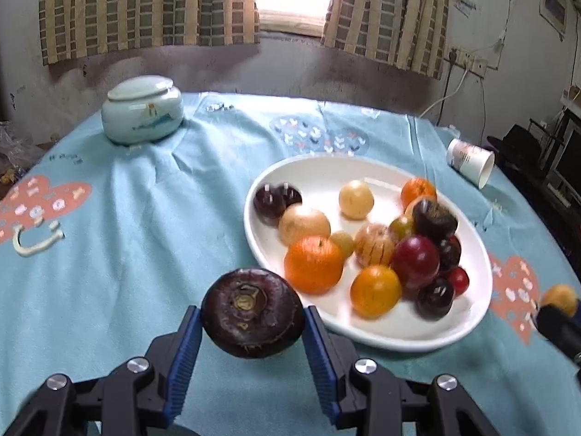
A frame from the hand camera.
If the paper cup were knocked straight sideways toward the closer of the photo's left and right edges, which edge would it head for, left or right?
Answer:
right
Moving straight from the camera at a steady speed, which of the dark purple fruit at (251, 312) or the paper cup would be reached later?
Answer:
the paper cup
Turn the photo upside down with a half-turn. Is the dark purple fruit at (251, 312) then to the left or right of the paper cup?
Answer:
right
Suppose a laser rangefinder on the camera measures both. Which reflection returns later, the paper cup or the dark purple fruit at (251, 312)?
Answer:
the paper cup
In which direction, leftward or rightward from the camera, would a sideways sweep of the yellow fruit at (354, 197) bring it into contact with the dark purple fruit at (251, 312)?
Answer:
leftward
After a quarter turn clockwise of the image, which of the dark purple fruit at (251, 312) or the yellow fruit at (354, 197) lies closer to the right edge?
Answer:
the yellow fruit
